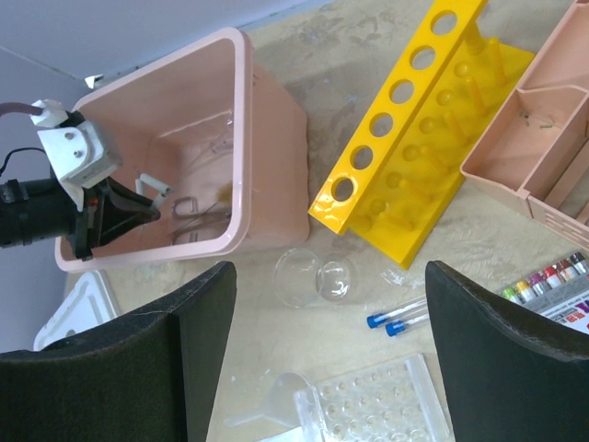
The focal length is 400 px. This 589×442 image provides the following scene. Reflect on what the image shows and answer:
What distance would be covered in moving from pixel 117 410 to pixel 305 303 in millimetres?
390

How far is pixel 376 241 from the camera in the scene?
15.78 inches

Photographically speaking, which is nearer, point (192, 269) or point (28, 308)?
point (192, 269)

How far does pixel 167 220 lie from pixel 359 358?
0.347 m

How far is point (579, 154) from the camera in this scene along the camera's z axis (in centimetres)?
31.5

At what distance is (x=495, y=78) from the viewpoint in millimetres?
351

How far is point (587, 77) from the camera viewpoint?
0.302 metres

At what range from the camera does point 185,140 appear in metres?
0.587

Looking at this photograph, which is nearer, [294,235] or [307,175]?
[294,235]

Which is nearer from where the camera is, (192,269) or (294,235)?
(294,235)

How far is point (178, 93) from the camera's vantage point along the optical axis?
1.586 ft

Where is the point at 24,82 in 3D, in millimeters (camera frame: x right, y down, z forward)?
(-485, -250, 771)

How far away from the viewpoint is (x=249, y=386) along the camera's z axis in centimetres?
47.9

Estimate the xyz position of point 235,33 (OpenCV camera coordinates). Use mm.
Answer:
(-53, -171, 374)

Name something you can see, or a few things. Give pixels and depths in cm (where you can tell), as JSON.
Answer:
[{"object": "clear watch glass", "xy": [314, 277]}, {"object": "funnel", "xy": [282, 391], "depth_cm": 45.2}, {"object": "clear well plate", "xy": [379, 405]}]

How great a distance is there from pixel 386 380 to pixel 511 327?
0.336m

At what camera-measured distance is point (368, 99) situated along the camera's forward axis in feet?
1.477

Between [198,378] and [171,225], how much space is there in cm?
51.1
